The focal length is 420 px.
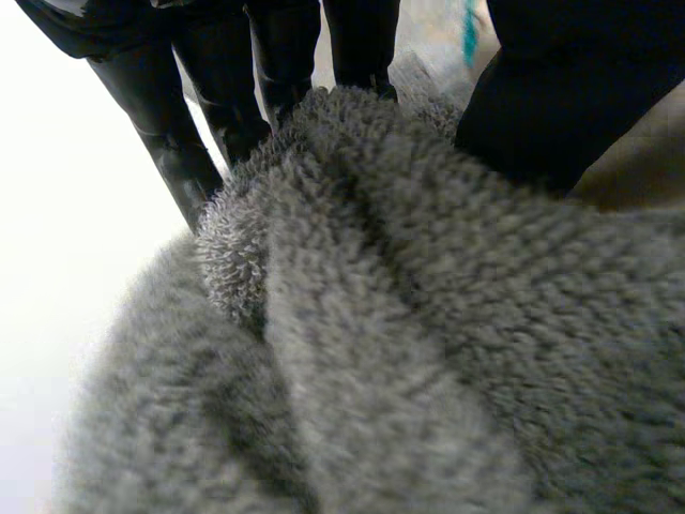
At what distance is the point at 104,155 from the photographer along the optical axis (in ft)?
1.70

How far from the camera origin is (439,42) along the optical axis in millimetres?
516

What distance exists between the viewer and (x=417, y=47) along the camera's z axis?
0.52m

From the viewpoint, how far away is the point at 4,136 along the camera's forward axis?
1.635ft

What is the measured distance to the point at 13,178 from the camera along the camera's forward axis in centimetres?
49.4

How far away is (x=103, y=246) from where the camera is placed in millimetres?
513

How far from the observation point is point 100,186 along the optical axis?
512 millimetres

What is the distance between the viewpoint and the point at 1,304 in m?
0.48
